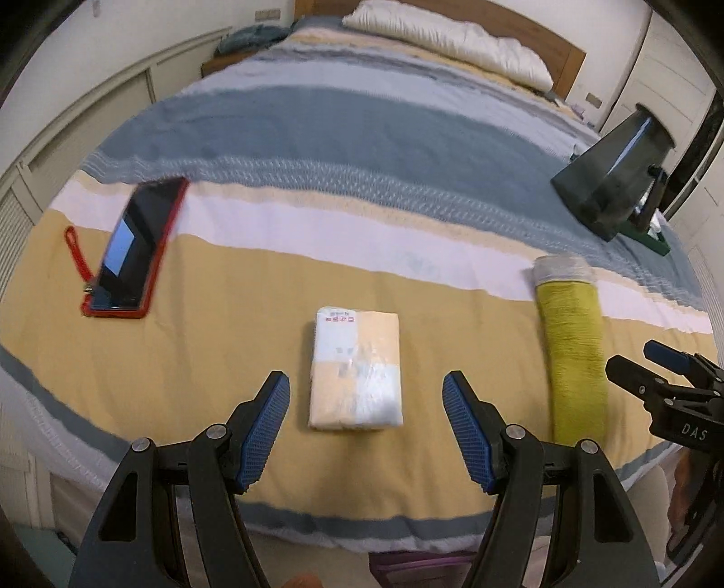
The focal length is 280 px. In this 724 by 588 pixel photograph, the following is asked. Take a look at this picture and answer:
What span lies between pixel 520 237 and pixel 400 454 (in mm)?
240

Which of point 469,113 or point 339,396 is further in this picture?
point 469,113

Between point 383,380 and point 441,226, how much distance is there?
0.15 m

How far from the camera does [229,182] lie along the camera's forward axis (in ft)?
0.76

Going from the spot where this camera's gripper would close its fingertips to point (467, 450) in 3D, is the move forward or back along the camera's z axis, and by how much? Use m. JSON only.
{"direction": "back", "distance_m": 0.049}

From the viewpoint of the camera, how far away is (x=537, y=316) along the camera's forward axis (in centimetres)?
21.0

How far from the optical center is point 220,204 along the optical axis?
217 millimetres

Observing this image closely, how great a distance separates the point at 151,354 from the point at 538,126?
88.2 centimetres

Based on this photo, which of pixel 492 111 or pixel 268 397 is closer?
pixel 268 397

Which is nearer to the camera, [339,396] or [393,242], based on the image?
[339,396]

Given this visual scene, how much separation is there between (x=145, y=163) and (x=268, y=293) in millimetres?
281

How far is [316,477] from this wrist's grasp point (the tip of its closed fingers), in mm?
70

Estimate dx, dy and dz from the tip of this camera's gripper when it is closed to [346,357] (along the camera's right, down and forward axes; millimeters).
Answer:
(-9, -5, 26)

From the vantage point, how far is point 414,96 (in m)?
0.42

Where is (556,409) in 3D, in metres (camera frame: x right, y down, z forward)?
(0.153, 0.082, 0.170)

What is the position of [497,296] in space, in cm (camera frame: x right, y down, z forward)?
(11.1, -0.8, 21.2)

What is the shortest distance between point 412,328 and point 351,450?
0.294ft

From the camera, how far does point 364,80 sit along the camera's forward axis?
440 mm

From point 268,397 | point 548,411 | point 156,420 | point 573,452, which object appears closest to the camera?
point 573,452

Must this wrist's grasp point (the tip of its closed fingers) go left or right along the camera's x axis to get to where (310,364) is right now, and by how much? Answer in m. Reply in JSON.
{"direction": "left", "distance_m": 0.032}

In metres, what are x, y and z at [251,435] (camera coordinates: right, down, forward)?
(-0.034, 0.040, 0.074)

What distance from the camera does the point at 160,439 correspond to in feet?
0.42

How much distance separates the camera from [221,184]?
22.9 cm

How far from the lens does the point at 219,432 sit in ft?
0.23

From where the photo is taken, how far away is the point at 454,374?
108 mm

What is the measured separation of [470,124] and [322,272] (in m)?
0.41

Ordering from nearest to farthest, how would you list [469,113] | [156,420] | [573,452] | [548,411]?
[573,452] < [156,420] < [548,411] < [469,113]
